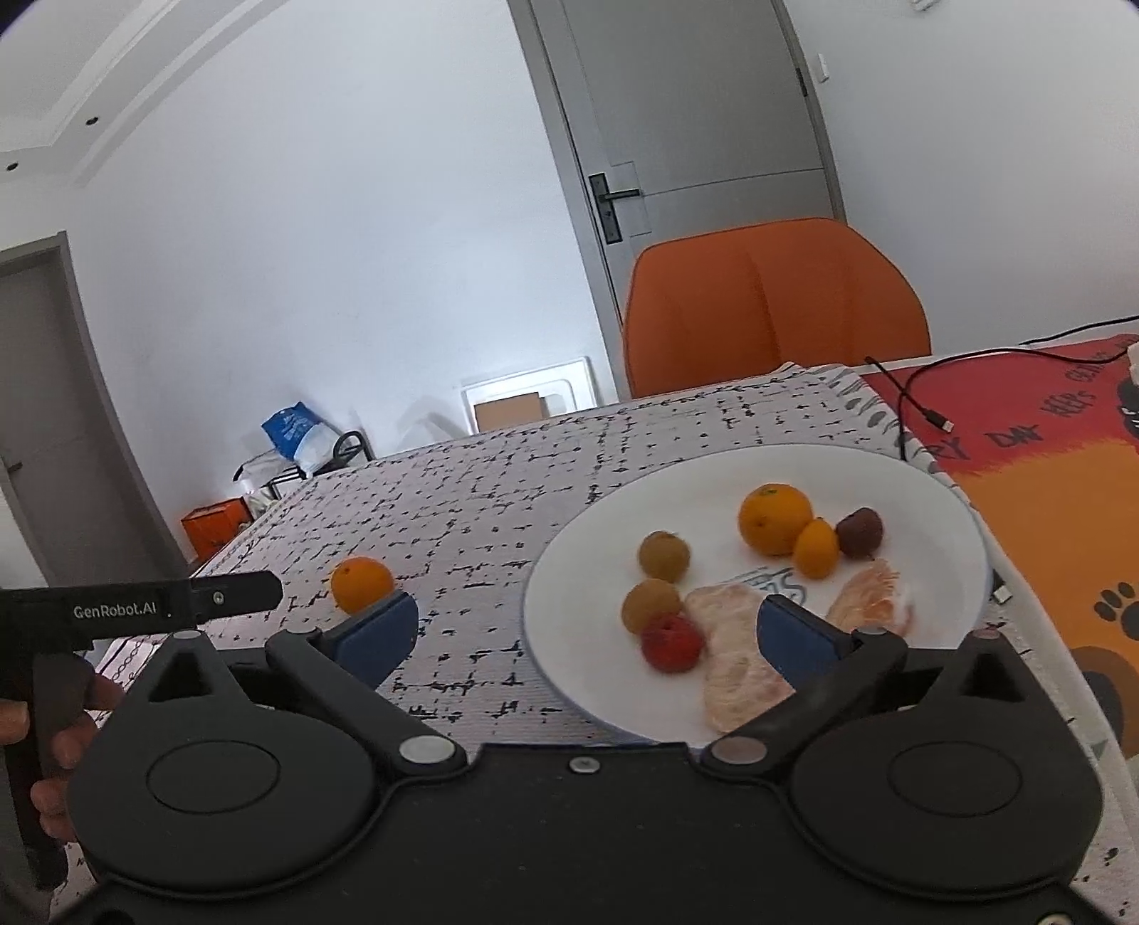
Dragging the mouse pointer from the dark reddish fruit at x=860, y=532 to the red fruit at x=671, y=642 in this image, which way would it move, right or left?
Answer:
Left.
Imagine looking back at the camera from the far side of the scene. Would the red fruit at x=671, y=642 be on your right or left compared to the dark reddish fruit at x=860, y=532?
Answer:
Right.
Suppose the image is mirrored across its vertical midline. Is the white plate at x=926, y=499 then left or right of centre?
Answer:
Left.
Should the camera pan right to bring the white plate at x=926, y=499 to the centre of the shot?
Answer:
Yes.
